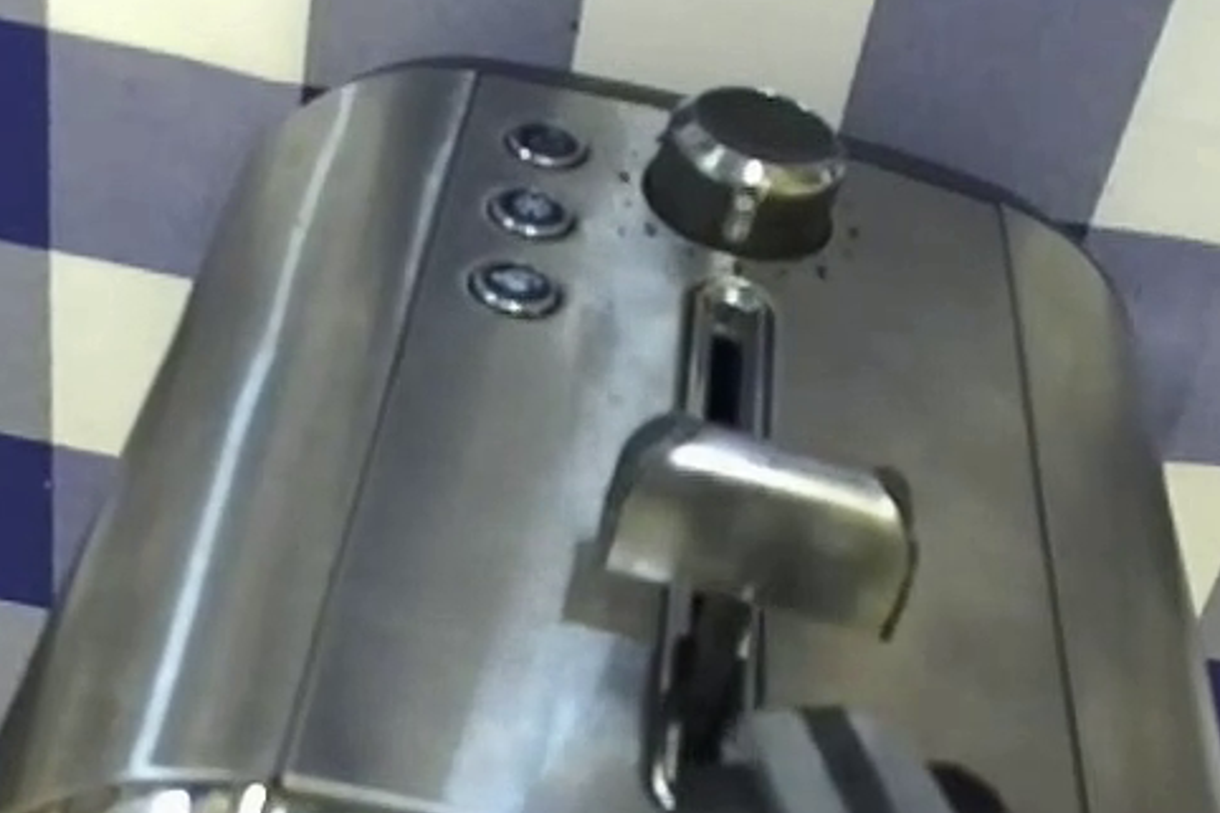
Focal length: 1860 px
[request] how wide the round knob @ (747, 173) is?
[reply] 2.5 centimeters.
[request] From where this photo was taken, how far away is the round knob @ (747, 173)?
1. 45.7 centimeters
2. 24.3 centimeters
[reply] 2
